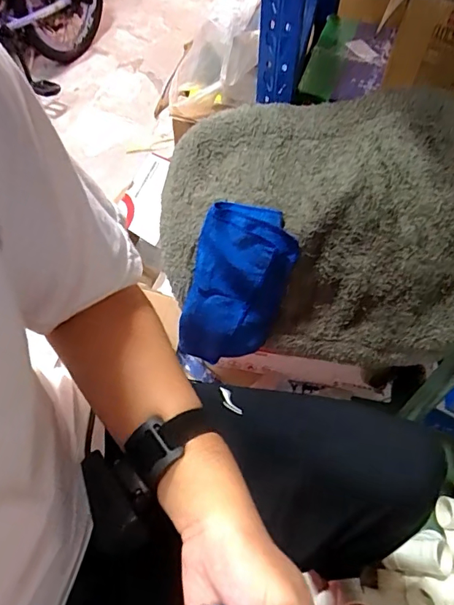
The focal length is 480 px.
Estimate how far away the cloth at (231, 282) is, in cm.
84.6
